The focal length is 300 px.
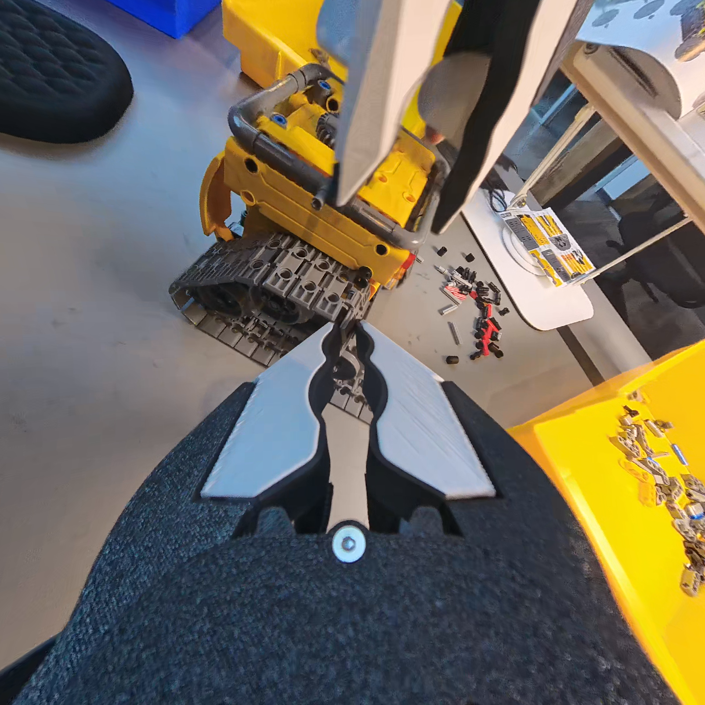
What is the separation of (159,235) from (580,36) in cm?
37.9

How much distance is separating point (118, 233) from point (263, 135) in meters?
0.142

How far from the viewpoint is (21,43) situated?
20.3cm

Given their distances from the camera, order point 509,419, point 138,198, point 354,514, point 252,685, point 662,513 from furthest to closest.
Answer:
point 662,513, point 509,419, point 138,198, point 354,514, point 252,685

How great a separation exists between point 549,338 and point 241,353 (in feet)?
1.114

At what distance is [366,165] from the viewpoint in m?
0.109

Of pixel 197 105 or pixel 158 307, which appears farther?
pixel 197 105

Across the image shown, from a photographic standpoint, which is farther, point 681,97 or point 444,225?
point 681,97

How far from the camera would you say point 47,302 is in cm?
16.4

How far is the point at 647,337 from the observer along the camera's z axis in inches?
78.40

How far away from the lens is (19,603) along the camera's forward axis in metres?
0.119

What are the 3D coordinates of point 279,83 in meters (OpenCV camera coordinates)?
(-0.033, -0.122, 0.134)

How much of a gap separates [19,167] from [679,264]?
2.256 metres

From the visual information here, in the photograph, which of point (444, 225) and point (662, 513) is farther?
point (662, 513)

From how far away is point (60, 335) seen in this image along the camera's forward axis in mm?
160

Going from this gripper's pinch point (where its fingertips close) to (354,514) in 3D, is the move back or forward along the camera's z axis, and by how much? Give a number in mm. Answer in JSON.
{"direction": "forward", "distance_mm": 31}

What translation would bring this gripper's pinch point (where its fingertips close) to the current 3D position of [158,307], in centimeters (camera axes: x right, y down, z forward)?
(-12.2, -1.4, 3.4)

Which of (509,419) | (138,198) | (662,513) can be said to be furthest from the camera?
(662,513)

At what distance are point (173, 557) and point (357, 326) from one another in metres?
0.099

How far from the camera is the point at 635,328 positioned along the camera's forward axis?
1.995 metres

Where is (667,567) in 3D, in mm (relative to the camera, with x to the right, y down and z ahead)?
(285, 194, 267)

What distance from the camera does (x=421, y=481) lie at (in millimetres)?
66

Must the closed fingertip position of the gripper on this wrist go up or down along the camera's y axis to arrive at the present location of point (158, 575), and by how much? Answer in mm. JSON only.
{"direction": "down", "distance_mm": 53}

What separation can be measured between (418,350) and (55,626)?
25.2cm

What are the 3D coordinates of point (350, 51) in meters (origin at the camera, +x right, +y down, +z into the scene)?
(-0.001, -0.095, 0.093)

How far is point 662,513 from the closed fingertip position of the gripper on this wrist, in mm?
379

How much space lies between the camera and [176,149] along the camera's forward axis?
0.796 feet
